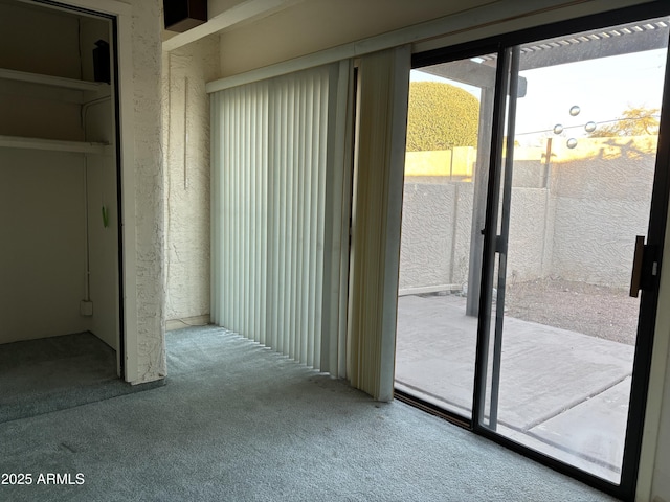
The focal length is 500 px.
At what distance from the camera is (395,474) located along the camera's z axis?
2.22 meters

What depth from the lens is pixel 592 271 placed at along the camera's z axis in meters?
2.23

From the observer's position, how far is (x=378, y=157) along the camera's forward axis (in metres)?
2.88

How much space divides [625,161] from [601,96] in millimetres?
304

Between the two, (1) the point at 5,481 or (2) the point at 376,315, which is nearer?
(1) the point at 5,481

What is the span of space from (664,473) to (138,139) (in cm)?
306

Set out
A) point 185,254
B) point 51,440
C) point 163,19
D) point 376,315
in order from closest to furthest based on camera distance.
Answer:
point 51,440, point 376,315, point 163,19, point 185,254

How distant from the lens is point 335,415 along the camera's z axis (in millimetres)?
2771

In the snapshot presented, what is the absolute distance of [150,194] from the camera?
3012 mm

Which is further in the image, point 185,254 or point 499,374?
point 185,254

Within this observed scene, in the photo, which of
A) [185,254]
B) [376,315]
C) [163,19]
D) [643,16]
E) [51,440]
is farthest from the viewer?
[185,254]

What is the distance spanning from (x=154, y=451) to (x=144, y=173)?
61.8 inches

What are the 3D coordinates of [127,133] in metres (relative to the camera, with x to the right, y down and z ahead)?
(-1.21, -0.68, 2.89)

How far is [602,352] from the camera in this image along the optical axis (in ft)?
7.39

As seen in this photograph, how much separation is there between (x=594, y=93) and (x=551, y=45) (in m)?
0.31

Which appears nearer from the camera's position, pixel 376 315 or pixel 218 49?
pixel 376 315

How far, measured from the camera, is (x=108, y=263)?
11.8ft

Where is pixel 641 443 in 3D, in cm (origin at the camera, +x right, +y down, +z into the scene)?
(125, 79, 203)

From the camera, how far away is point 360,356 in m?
3.08

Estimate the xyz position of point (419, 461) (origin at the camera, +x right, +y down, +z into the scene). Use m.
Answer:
(0.39, 0.99, 2.33)

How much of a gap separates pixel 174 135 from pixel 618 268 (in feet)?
11.2

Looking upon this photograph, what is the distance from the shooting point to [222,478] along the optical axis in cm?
216

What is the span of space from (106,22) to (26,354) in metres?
2.36
